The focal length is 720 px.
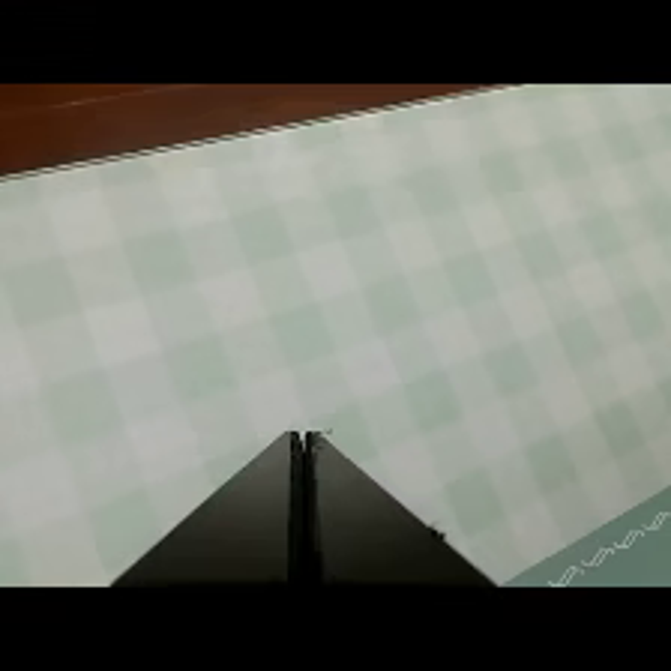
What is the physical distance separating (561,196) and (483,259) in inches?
4.46

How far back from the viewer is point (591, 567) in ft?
1.767

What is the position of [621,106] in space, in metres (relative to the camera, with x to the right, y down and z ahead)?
(0.298, -0.232, 0.693)

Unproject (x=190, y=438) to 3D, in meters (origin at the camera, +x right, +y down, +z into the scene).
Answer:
(-0.077, 0.058, 0.455)

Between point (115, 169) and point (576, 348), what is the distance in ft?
1.261

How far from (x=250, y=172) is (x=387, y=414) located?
20.2 cm

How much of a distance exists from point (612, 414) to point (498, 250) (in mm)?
163

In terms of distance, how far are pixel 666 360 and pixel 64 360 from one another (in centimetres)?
49.4

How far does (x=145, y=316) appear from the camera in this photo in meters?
0.465

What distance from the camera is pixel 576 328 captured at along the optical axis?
59.6 cm

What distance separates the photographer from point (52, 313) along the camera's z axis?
444mm

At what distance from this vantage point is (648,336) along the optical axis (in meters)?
0.622

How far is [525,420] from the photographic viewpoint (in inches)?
21.73

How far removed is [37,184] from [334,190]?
0.691 feet

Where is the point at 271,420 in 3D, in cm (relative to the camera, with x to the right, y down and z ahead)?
(-2.7, 4.9, 47.8)

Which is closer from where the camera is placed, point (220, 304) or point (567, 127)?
point (220, 304)

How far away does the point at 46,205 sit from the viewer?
0.461 m

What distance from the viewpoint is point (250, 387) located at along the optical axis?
0.478 metres

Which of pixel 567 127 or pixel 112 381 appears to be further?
pixel 567 127

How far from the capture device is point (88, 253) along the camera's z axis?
46.3cm
